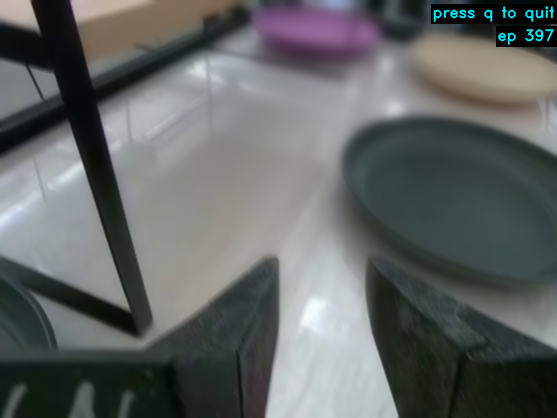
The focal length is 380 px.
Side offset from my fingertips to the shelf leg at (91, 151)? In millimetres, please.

left by 79 mm

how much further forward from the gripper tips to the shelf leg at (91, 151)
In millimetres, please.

around 31 mm

